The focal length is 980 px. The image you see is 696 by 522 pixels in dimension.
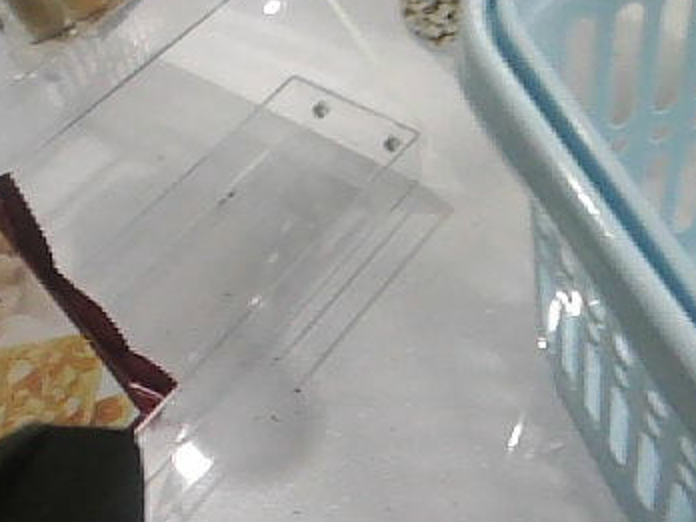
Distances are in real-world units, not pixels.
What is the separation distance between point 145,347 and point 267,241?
78mm

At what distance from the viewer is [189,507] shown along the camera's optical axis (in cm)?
39.9

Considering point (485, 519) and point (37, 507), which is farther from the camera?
point (485, 519)

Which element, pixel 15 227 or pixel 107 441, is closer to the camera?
pixel 107 441

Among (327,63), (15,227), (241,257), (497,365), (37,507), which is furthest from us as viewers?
(327,63)

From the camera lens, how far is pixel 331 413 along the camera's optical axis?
1.378 ft

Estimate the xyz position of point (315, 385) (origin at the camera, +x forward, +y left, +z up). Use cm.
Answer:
(42.9, 1.4, -5.4)

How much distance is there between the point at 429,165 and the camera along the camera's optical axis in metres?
0.505

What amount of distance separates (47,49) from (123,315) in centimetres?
12.8

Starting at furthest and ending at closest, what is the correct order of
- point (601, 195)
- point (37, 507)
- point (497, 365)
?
point (497, 365), point (601, 195), point (37, 507)

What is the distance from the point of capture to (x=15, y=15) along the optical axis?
15.46 inches

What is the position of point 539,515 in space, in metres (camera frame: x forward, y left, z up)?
(0.381, -0.075, -0.100)

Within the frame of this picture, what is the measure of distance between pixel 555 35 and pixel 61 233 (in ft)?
0.922

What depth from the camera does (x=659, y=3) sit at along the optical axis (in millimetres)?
330

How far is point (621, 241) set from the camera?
0.744ft

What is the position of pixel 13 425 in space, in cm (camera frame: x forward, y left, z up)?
(35.2, 11.5, -5.7)

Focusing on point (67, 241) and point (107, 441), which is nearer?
point (107, 441)

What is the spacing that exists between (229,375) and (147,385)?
4.4 centimetres

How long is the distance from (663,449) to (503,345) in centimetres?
13.9

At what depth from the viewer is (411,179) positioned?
500 millimetres

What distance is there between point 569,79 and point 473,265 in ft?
0.464

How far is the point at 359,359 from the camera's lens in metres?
0.435

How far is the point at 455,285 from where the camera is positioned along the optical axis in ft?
1.495
